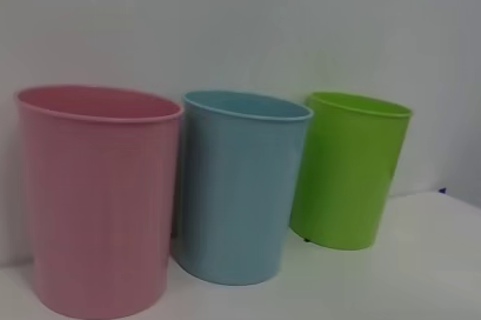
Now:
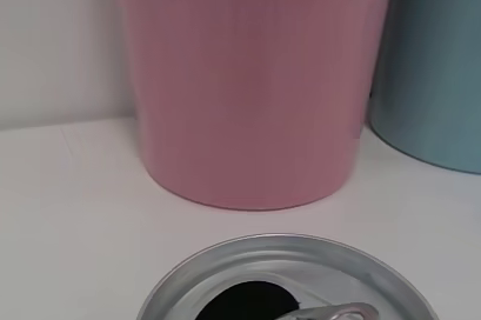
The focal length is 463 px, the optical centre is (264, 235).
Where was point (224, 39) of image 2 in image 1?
[90, 236]
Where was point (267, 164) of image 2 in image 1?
[114, 292]
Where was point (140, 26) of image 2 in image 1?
[43, 228]
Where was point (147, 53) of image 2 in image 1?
[46, 240]
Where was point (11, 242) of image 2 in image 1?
out of view
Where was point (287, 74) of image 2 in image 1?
[123, 250]
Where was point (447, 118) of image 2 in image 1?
[214, 257]
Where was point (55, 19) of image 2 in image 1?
out of view
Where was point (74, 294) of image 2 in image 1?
out of view
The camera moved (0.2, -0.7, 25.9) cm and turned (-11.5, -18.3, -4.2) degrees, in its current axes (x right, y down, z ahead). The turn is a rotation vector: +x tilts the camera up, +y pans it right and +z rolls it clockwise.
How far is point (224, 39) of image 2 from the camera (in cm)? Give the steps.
Match in image 1: (90, 236)
Lens distortion: small
Without the rotation = (90, 236) rotated by (11.5, 18.3, 4.2) degrees = (248, 137)
Disparity in y = 137 − 39 = 98 px
Pixels from centre = 137 − 235 = -98 px
Depth = (focal length × move down − pixels from centre × move ahead) / disparity = (463 × (-0.7) − (-98) × 25.9) / 98 = (-324.1 − (-2538.2)) / 98 = 2214.1 / 98 = 22.6 cm
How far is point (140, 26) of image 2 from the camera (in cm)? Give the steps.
Match in image 1: (43, 228)
Lens distortion: small
Without the rotation = (43, 228) rotated by (11.5, 18.3, 4.2) degrees = (207, 128)
Disparity in y = 128 − 26 = 102 px
Pixels from centre = 128 − 235 = -107 px
Depth = (focal length × move down − pixels from centre × move ahead) / disparity = (463 × (-0.7) − (-107) × 25.9) / 102 = (-324.1 − (-2771.3)) / 102 = 2447.2 / 102 = 24.0 cm
